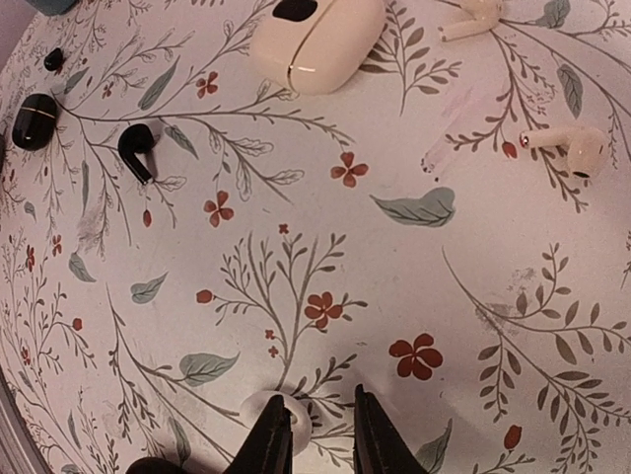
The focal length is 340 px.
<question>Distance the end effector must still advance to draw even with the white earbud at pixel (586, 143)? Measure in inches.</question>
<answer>Roughly 0.9 in.</answer>
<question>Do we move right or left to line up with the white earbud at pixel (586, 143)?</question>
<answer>Right.</answer>
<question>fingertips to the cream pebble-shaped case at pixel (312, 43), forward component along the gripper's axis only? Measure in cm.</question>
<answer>Roughly 5.8 cm.</answer>
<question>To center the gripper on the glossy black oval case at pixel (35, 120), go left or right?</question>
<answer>Left.</answer>
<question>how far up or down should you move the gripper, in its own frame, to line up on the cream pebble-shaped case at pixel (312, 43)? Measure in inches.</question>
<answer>Up by 4.0 in.</answer>
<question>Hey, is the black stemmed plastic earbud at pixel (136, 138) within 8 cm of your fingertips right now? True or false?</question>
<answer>False.</answer>
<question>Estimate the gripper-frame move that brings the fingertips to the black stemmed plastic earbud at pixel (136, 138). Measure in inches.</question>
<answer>Left by 3.4 in; up by 2.7 in; forward by 3.3 in.</answer>
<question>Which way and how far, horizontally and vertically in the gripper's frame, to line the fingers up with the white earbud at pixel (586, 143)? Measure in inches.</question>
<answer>Right by 3.3 in; up by 3.1 in.</answer>
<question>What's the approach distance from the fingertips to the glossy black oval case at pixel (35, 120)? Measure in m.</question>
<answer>Roughly 0.131 m.</answer>
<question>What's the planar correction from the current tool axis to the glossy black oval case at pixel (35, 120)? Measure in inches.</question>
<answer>Left by 8.0 in; up by 3.4 in.</answer>
